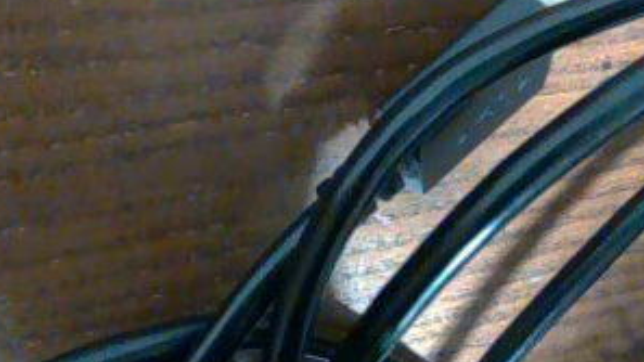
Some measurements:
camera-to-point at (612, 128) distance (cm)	9
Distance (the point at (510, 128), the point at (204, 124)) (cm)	4
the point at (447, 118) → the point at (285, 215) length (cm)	2
